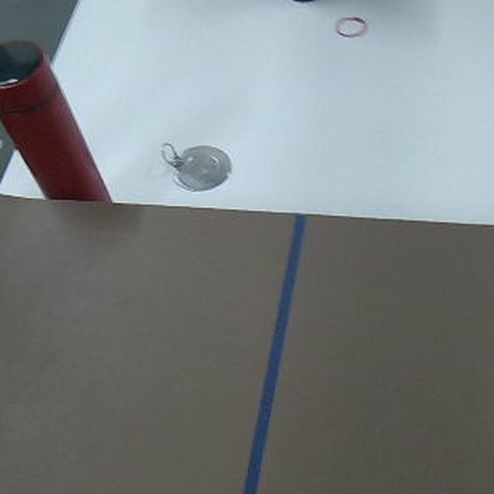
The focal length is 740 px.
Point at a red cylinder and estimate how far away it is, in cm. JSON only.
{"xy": [42, 123], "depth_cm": 66.3}
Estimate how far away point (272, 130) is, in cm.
88.0
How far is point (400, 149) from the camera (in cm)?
84.4
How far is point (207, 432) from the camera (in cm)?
58.6
